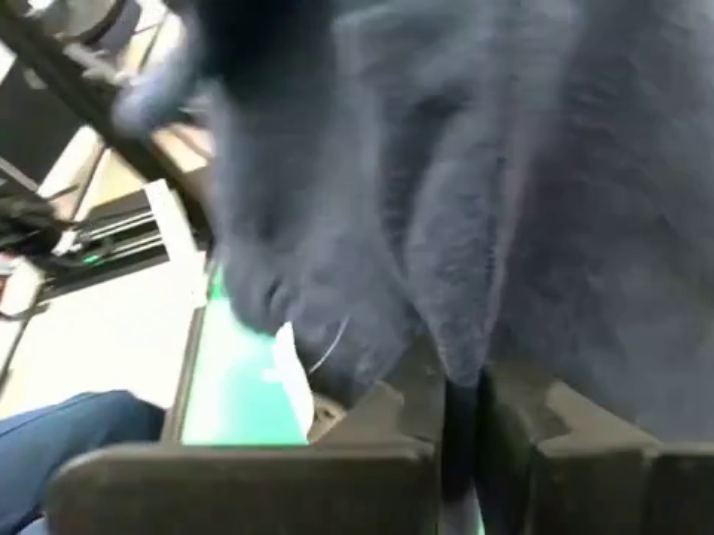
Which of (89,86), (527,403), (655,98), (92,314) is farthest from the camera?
(92,314)

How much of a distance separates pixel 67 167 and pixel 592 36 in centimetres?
325.1

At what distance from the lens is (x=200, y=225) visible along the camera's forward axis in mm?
636

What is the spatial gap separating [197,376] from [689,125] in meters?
0.507

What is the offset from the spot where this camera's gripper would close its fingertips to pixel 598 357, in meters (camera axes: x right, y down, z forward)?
(0.036, 0.002, 0.001)

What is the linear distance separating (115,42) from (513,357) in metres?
2.895

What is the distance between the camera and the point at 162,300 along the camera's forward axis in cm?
191.9

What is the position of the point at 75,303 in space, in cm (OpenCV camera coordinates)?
(-119.1, 15.6, 215.7)

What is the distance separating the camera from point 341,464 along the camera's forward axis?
35 millimetres

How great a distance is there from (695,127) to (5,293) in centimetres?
267.6

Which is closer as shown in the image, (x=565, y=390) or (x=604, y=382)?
(x=565, y=390)

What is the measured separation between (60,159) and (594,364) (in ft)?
10.675

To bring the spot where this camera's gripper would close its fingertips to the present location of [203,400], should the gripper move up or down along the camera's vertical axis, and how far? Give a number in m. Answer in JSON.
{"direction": "down", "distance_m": 0.116}

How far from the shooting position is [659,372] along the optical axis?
110 mm

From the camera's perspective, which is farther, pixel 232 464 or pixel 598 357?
pixel 598 357

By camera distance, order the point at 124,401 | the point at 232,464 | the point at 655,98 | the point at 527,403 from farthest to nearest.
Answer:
the point at 124,401 → the point at 655,98 → the point at 527,403 → the point at 232,464

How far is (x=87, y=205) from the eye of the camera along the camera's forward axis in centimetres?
262.4

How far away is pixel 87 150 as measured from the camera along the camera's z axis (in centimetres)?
290.8

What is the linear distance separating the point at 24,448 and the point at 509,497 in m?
0.916

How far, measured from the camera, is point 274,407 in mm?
461

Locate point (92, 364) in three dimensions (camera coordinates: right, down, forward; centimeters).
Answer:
(-96.4, 35.9, 185.8)

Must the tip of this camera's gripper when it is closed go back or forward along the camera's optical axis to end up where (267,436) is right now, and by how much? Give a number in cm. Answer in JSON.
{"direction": "forward", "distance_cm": 33.9}

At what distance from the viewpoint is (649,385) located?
110mm

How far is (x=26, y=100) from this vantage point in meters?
2.656

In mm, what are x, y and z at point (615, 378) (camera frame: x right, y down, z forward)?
(61, 26, 109)

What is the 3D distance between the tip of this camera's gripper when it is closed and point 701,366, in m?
0.064

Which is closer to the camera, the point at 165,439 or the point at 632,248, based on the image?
the point at 632,248
